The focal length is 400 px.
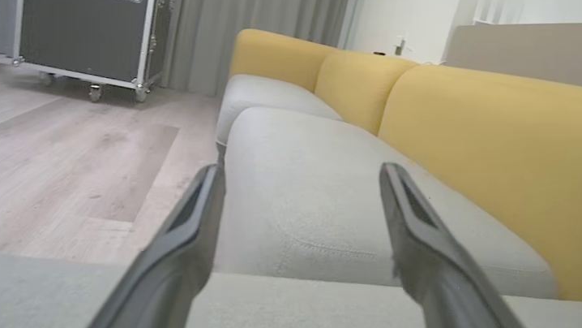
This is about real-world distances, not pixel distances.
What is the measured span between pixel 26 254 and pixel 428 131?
1188mm

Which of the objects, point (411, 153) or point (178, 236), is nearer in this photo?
point (178, 236)

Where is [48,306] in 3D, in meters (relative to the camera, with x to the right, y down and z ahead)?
(-0.189, 0.111, 0.311)

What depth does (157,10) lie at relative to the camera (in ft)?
7.996

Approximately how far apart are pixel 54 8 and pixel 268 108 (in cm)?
155.4

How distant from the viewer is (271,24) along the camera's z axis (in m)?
3.468

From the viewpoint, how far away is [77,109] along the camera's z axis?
2185 mm

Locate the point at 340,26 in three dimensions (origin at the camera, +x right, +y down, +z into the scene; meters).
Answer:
(0.457, -1.275, 3.599)

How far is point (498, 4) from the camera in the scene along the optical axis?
1749 mm

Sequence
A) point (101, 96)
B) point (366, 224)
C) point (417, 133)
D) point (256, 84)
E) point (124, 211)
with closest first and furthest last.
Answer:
point (366, 224), point (124, 211), point (417, 133), point (256, 84), point (101, 96)

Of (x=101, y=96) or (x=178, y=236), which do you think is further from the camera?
(x=101, y=96)

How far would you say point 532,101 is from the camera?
3.049 ft

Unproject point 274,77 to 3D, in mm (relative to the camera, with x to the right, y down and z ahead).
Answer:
(-119, -608, 2757)

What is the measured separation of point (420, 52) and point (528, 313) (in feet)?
6.067

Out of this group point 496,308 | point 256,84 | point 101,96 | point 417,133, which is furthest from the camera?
point 101,96

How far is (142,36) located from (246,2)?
1340 mm

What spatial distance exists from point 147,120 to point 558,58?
199.9 cm

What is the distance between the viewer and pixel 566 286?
73.9cm

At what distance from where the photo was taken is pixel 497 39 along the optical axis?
152.1cm

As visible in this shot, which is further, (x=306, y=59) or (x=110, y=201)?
(x=306, y=59)

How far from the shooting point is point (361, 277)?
0.596 meters

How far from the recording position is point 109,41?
2292 mm

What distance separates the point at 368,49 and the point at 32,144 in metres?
2.186
